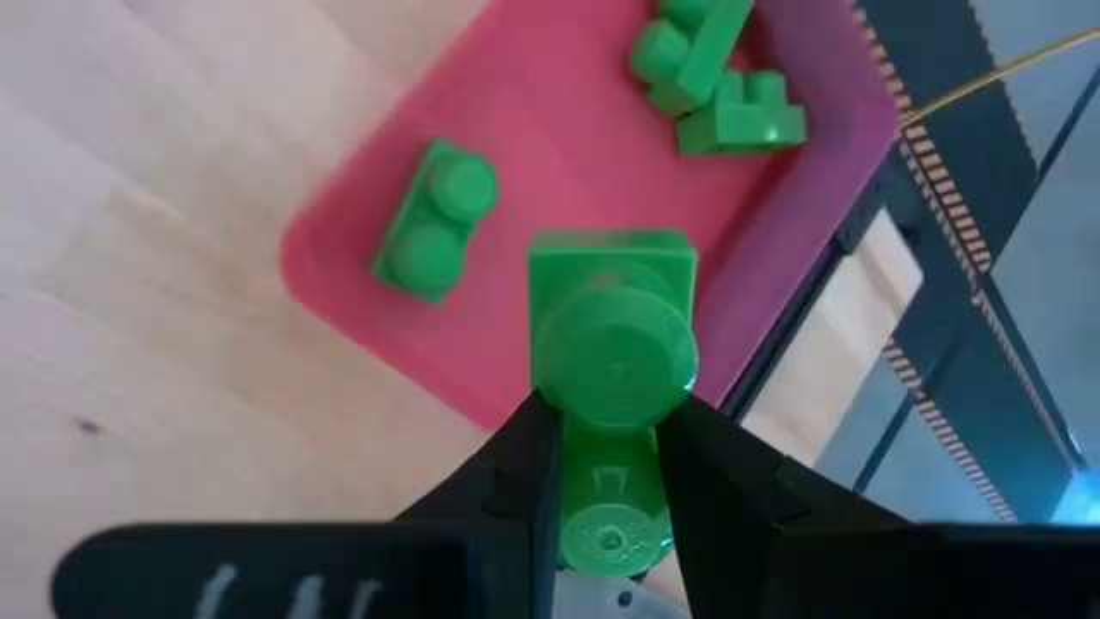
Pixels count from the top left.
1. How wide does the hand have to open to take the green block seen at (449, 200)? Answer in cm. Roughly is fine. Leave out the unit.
3
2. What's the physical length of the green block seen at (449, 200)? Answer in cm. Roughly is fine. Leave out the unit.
6
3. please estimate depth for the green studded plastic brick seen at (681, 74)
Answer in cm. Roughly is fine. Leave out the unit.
26
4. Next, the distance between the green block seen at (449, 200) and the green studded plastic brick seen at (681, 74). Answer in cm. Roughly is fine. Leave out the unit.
13
